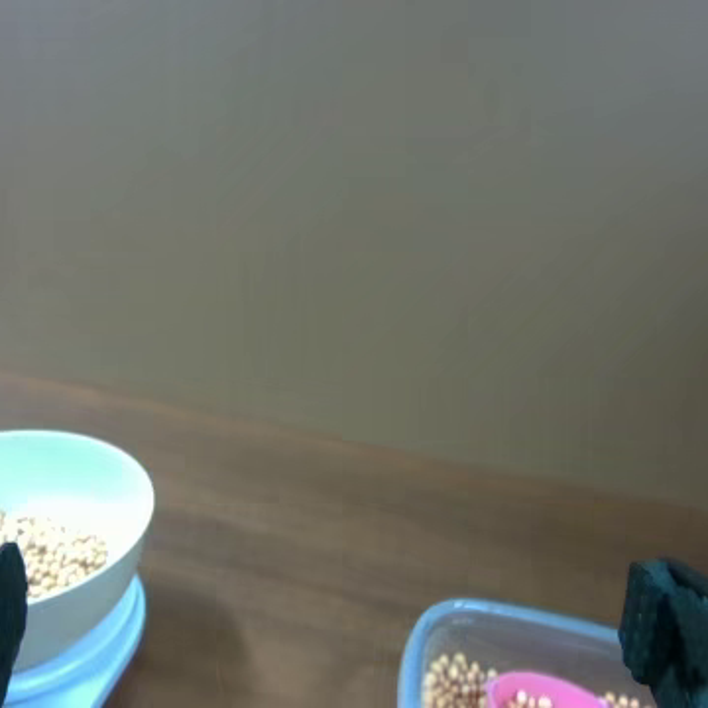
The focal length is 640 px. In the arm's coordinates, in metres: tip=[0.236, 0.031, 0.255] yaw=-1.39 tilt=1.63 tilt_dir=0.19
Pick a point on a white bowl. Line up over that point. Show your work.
White bowl: at (59, 474)
Where the gripper would land: below the image
Gap right in the image ≈ -0.168 m
Gap up in the image ≈ 0.300 m
Image right, in the arm's axes = (cos(yaw), sin(yaw)) = (cos(-1.39), sin(-1.39)) = (0.180, -0.984)
Image up, in the arm's axes = (-sin(yaw), cos(yaw)) = (0.984, 0.180)
Move = gap right × image right + gap up × image up = -0.168 × (0.180, -0.984) + 0.300 × (0.984, 0.180) = (0.265, 0.219) m
Target = tip + move = (0.236, 0.031) + (0.265, 0.219) = (0.501, 0.250) m
Distance to move = √(0.265² + 0.219²) = 0.344 m
Lined up before the move (within 0.02 m)? 0.344 ≥ 0.02, so no
